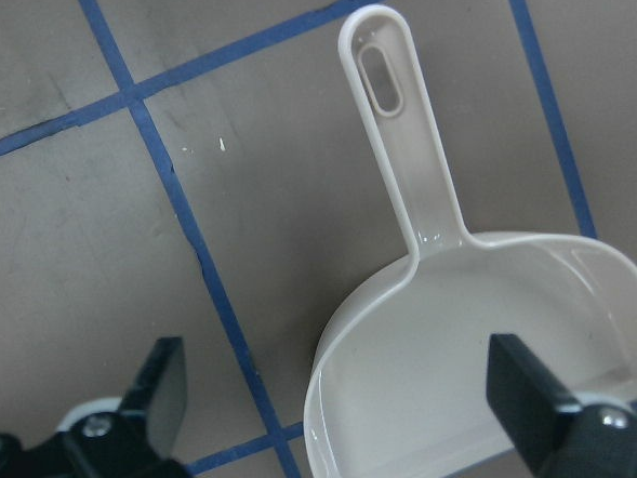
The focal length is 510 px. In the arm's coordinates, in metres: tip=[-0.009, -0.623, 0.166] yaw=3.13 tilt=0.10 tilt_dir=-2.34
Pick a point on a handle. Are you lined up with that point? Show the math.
Handle: at (375, 42)
Where the gripper would land: (306, 243)
Error right in the picture ≈ 0.029 m
Error up in the picture ≈ 0.106 m
Picture right, in the arm's axes = (cos(yaw), sin(yaw)) = (cos(3.13), sin(3.13)) = (-1.000, 0.012)
Picture up, in the arm's axes = (-sin(yaw), cos(yaw)) = (-0.012, -1.000)
Move = error right * picture right + error up * picture up = 0.029 * (-1.000, 0.012) + 0.106 * (-0.012, -1.000) = (-0.030, -0.106) m
New position = tip + move = (-0.009, -0.623) + (-0.030, -0.106) = (-0.039, -0.729) m
Distance to move = sqrt((-0.030)^2 + (-0.106)^2) = 0.110 m
Lined up (within 0.02 m)? 0.110 >= 0.02, so no
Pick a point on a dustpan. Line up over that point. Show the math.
Dustpan: at (397, 408)
Where the gripper would land: (306, 243)
Error right in the picture ≈ 0.059 m
Error up in the picture ≈ -0.112 m
Picture right, in the arm's axes = (cos(yaw), sin(yaw)) = (cos(3.13), sin(3.13)) = (-1.000, 0.012)
Picture up, in the arm's axes = (-sin(yaw), cos(yaw)) = (-0.012, -1.000)
Move = error right * picture right + error up * picture up = 0.059 * (-1.000, 0.012) + (-0.112) * (-0.012, -1.000) = (-0.058, 0.113) m
New position = tip + move = (-0.009, -0.623) + (-0.058, 0.113) = (-0.067, -0.510) m
Distance to move = sqrt((-0.058)^2 + 0.113^2) = 0.127 m
Lined up to begin with (within 0.02 m)? 0.127 >= 0.02, so no
